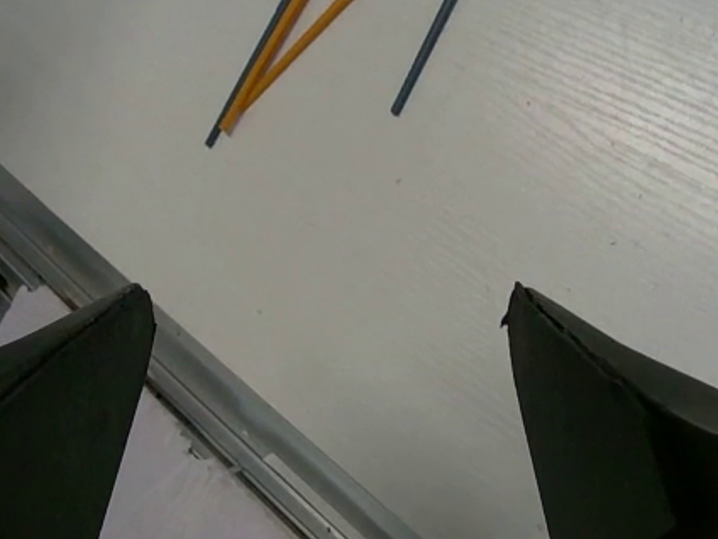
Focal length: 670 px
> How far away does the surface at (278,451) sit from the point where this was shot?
It's 35.3 cm away.
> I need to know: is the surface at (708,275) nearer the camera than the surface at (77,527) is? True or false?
false
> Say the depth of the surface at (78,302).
41.6 cm from the camera.
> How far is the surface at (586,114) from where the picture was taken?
Estimated at 29.0 cm.
